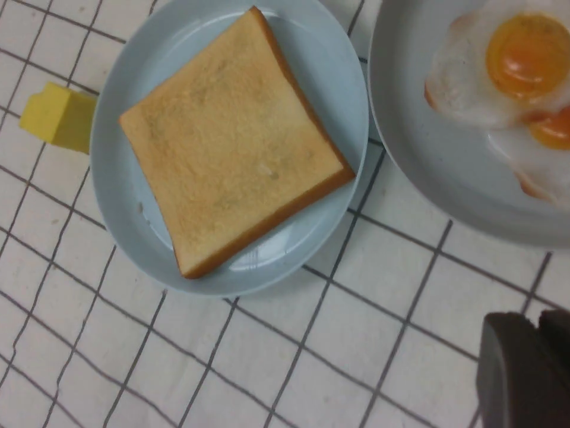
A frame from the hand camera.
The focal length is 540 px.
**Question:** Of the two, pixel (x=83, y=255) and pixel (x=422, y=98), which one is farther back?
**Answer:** Pixel (x=83, y=255)

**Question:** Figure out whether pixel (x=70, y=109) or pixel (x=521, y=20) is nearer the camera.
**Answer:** Pixel (x=521, y=20)

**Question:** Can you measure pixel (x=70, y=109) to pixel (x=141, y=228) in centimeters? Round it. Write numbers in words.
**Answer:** Nine centimetres

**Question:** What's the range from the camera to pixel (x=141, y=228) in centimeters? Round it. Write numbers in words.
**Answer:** Thirty-five centimetres

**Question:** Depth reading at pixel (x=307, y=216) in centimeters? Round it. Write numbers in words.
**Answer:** Thirty-one centimetres

